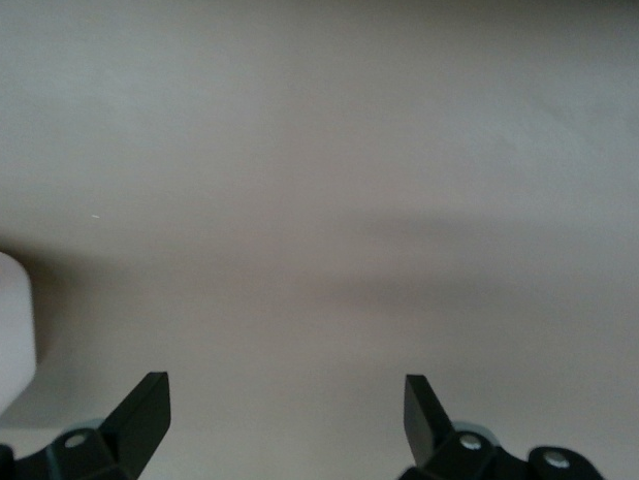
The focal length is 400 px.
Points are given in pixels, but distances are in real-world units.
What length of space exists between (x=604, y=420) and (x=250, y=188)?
61.2 centimetres

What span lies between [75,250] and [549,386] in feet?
2.188

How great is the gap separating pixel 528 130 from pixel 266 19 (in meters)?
0.337

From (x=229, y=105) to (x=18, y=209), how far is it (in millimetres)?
285

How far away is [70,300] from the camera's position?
0.505 m

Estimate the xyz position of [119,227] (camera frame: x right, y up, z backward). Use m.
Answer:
(-0.245, 0.015, -0.487)

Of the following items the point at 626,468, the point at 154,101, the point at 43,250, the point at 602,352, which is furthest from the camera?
the point at 626,468

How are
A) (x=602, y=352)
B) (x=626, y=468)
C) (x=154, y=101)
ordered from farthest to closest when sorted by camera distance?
(x=626, y=468), (x=602, y=352), (x=154, y=101)

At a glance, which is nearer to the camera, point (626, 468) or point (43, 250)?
point (43, 250)

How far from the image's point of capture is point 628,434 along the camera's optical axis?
59.3cm

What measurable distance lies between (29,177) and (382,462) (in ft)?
1.985

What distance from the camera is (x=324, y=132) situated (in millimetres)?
474

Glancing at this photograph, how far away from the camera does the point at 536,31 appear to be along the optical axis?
0.461m

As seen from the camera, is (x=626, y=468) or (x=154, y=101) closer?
(x=154, y=101)

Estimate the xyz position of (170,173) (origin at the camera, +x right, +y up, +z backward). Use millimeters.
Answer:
(-177, 79, -475)

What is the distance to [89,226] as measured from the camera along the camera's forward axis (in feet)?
1.589

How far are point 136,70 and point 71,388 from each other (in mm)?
421

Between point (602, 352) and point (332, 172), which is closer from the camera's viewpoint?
point (332, 172)

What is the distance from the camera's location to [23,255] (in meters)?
0.488

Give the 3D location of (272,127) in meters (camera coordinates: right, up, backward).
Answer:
(-0.056, 0.132, -0.470)

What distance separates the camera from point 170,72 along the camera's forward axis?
17.72 inches

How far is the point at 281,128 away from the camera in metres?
0.470

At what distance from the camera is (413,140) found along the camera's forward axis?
482 mm
